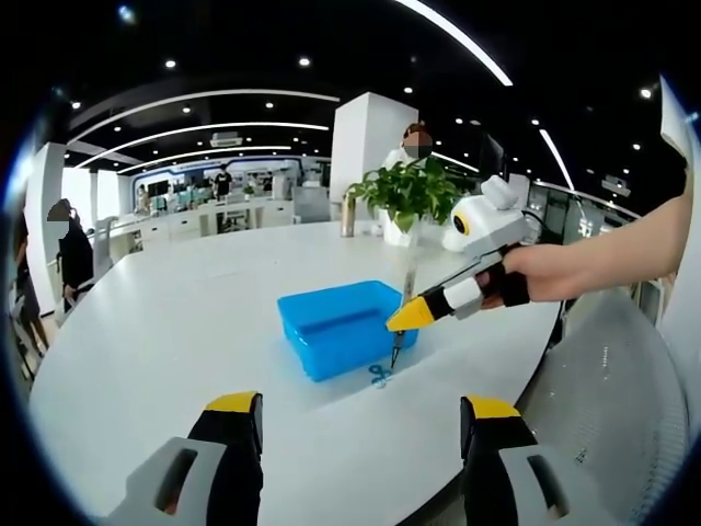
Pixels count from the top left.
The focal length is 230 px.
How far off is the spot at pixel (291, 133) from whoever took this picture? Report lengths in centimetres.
404.0 centimetres or so.
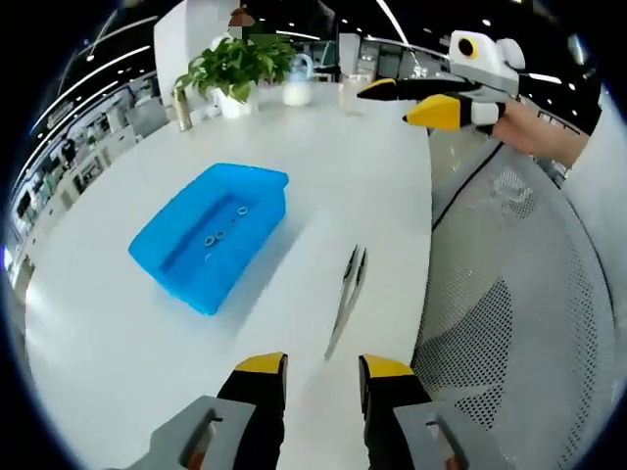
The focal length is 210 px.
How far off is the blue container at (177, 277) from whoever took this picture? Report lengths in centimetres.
19.0 centimetres or so.
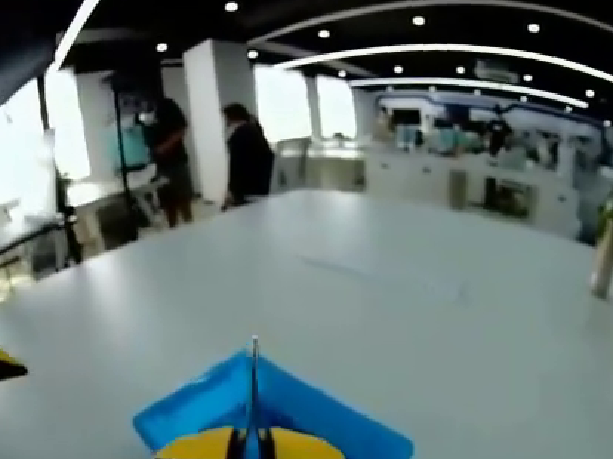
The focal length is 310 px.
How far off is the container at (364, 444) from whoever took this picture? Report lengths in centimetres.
18.8 centimetres or so.
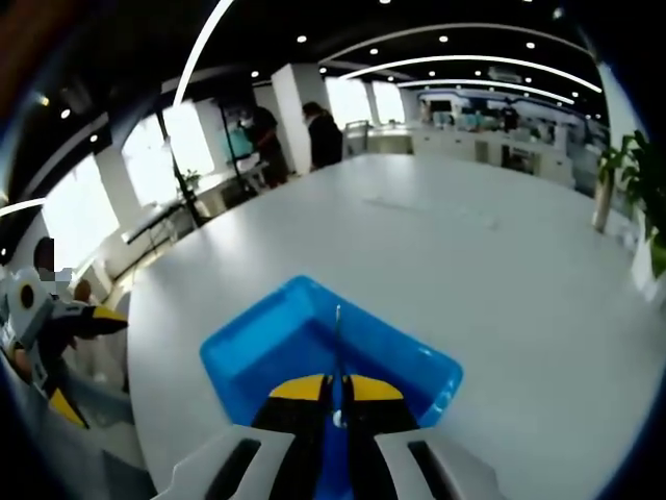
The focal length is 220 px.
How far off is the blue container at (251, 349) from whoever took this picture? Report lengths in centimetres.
19.4 centimetres or so.
